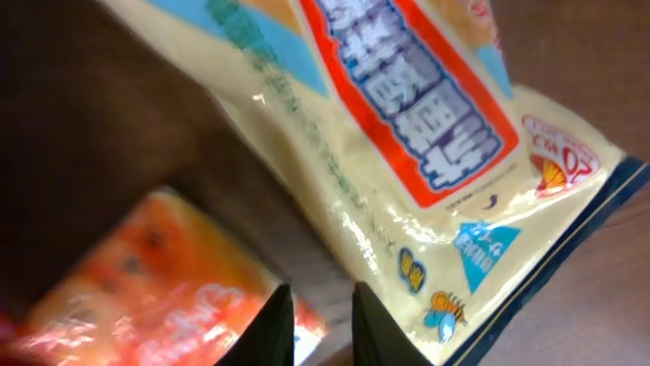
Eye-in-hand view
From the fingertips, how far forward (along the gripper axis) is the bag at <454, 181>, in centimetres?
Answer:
approximately 3.1 centimetres
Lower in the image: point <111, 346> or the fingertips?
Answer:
point <111, 346>
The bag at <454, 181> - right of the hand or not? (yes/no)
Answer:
yes
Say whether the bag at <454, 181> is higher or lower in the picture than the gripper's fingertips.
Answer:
higher
